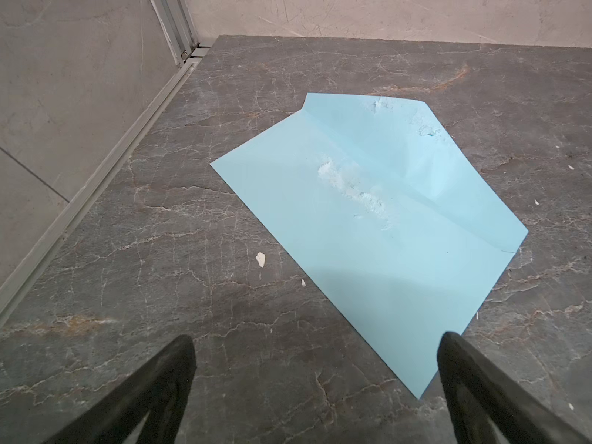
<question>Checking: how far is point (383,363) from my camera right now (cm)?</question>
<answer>13.7 cm.</answer>
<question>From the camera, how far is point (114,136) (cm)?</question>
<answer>32.7 cm.</answer>
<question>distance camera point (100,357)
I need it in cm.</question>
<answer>15.6 cm.</answer>
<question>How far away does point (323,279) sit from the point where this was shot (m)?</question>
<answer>0.163 m.</answer>
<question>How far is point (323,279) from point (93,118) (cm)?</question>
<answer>31.8 cm.</answer>
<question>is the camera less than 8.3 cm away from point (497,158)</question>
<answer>No.</answer>
